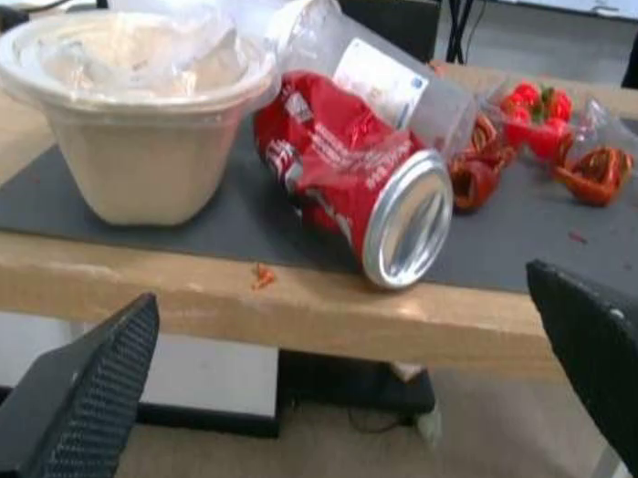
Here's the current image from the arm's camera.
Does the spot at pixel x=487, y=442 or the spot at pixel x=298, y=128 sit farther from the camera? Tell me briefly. It would be the spot at pixel x=487, y=442.
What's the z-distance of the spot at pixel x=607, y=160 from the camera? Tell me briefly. That's 36.0cm.
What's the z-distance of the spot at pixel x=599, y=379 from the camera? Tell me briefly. Maybe 9.3cm.
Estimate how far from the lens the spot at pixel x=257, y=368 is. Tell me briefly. That's 110.9cm.
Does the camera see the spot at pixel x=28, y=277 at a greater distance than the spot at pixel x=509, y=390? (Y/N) N
